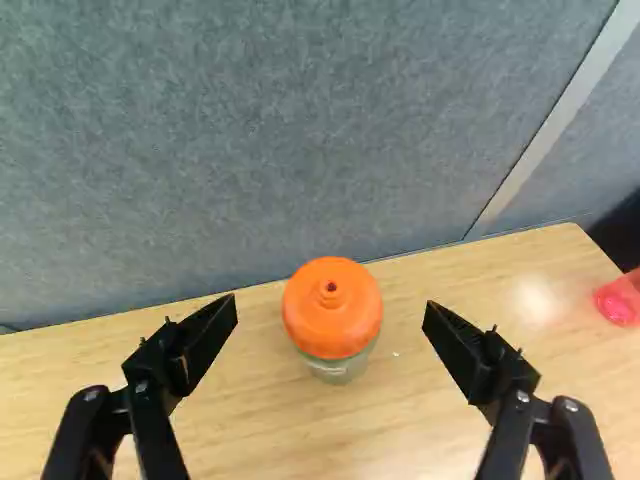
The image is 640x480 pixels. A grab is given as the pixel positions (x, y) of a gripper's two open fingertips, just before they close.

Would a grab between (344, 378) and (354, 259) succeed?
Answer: Yes

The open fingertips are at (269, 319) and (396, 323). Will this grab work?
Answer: Yes

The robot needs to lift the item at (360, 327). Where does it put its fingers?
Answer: [[270, 314], [395, 305]]

